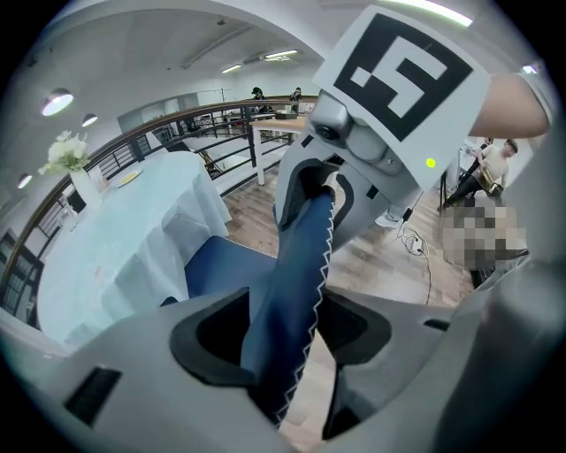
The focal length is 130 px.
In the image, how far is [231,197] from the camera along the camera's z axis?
1.48 meters

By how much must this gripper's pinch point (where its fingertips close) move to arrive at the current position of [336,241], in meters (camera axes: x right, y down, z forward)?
(0.045, -0.037, 0.012)

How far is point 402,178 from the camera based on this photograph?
7.2 centimetres

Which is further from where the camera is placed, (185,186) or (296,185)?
(185,186)

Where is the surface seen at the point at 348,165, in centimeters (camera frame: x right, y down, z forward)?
(5.5, -4.9, 9.8)

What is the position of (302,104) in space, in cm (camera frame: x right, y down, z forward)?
(43.0, -247.7, 220.3)

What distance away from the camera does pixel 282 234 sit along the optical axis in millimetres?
164

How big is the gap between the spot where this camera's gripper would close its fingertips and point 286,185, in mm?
97

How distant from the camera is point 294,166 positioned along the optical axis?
0.409 ft

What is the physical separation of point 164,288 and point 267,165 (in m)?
2.05

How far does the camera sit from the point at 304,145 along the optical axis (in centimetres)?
11.7

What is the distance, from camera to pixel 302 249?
104 millimetres

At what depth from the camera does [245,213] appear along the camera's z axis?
51.20 inches

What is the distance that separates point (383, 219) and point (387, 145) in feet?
5.09

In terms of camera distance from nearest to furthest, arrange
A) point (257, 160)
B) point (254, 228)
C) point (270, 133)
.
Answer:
point (254, 228) < point (257, 160) < point (270, 133)

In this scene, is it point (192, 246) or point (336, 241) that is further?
point (192, 246)

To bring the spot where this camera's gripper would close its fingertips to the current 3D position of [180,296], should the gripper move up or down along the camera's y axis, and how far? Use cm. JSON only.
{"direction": "down", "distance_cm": 13.6}

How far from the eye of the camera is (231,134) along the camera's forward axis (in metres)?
3.48

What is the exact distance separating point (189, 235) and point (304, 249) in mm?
335

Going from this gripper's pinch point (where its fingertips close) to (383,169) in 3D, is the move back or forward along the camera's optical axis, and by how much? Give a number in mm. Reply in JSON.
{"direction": "back", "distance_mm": 33}

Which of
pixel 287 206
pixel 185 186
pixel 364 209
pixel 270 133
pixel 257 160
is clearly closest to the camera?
pixel 364 209

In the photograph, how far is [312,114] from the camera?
0.07m

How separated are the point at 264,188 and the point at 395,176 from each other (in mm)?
1622

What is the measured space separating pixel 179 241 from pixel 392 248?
4.874ft

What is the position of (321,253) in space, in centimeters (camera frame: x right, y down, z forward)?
(2.9, 2.1, 9.2)

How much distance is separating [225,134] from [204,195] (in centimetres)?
438.7
